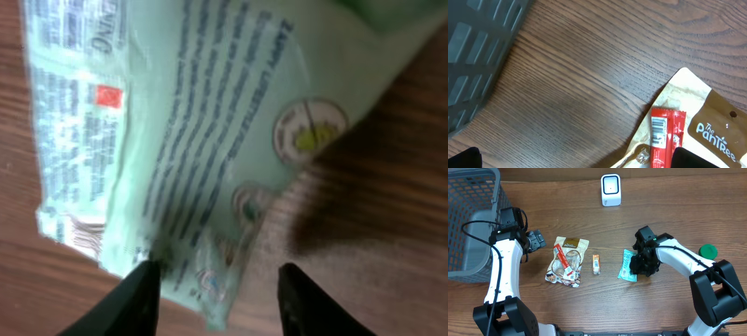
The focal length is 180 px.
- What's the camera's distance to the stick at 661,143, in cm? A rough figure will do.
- ~19 cm.
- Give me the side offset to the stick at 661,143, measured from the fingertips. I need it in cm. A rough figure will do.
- 10 cm right.
